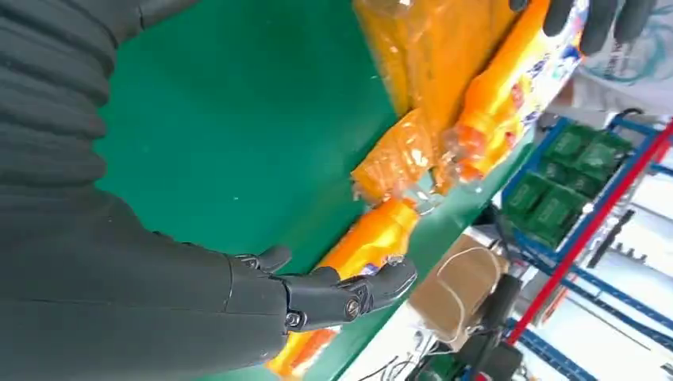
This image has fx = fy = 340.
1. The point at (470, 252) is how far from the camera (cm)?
roughly 75.7 centimetres
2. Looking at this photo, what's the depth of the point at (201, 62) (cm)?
roughly 24.3 centimetres
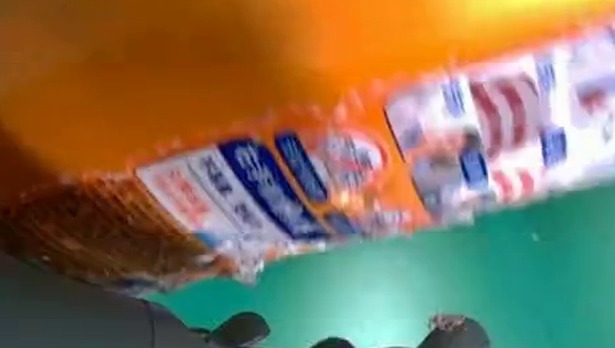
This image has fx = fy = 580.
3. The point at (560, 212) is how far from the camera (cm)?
roughly 16.9 centimetres
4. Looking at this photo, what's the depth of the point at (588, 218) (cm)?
roughly 16.9 centimetres
